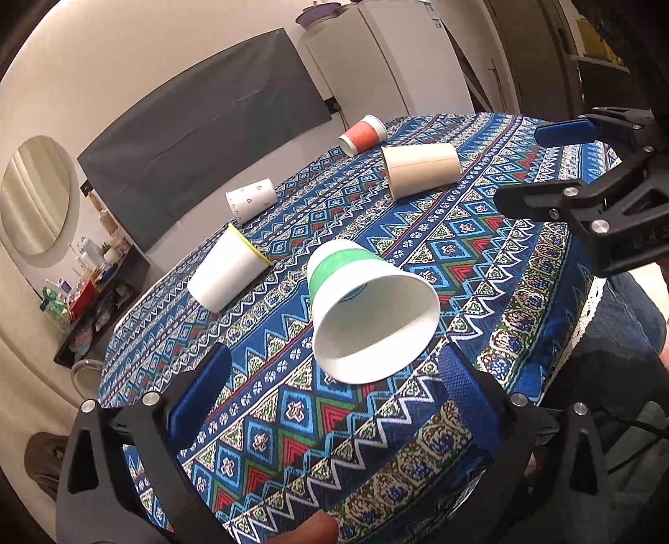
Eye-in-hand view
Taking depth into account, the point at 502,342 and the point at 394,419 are 79 mm apart.
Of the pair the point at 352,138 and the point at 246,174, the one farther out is the point at 246,174.
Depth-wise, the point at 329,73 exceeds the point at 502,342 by 875 mm.
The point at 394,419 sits 126 mm from the camera.
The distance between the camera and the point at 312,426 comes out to 146 mm.
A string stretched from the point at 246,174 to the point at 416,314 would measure 1131 mm.
